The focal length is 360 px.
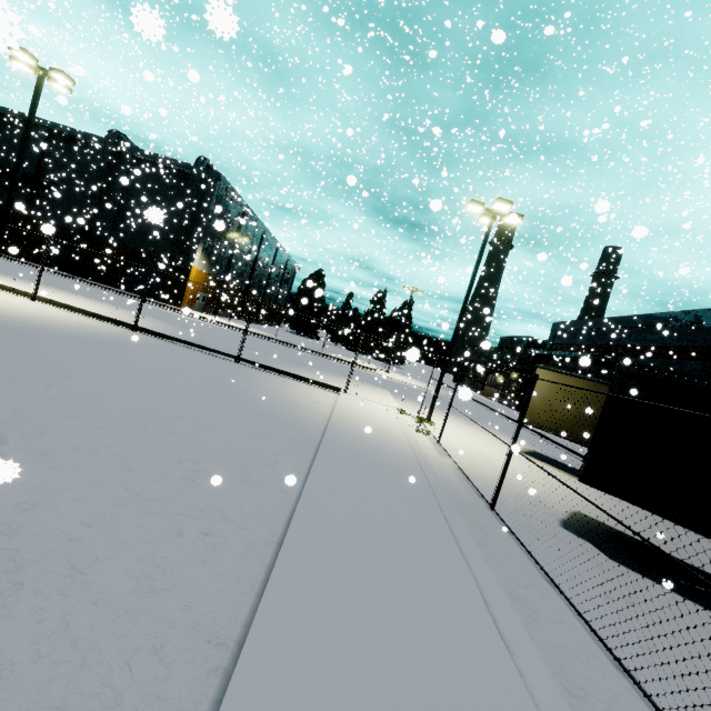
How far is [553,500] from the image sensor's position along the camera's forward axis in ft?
34.0

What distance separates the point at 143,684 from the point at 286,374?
1540 centimetres

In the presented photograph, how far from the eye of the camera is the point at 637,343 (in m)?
27.8

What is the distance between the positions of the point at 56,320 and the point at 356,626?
15992 millimetres

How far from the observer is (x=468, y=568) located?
484 cm

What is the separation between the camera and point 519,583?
514cm

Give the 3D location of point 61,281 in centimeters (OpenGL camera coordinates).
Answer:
(-2619, 659, -3169)

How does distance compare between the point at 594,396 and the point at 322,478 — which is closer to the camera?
the point at 322,478

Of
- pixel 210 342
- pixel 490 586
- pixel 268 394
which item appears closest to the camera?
pixel 490 586

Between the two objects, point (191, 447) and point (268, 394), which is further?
point (268, 394)

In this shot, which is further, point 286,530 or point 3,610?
point 286,530

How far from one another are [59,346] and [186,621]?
34.4 ft

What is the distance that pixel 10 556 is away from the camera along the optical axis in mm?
3094

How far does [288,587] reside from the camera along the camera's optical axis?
3506mm

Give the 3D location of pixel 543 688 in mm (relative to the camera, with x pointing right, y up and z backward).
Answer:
(1690, -2987, -3191)

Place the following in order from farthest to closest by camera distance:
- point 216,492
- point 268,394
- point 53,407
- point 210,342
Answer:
point 210,342, point 268,394, point 53,407, point 216,492

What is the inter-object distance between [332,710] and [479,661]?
5.20 ft

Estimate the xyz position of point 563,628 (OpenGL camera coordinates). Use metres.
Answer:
(2.60, -3.41, -4.44)

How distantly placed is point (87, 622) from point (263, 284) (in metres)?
70.1

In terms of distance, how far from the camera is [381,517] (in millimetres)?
5527

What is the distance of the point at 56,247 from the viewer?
41.2 metres

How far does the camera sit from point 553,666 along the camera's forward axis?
12.3 feet

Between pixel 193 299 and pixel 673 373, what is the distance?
45.7 metres
